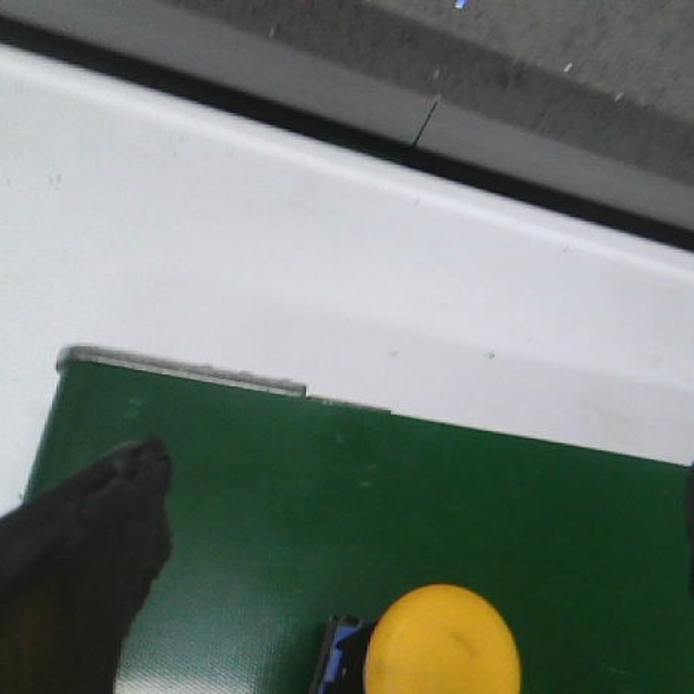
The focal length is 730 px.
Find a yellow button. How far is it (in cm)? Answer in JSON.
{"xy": [440, 654], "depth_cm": 17.2}
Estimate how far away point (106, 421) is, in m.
0.229
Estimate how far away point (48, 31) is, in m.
0.358
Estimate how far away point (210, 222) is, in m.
0.351
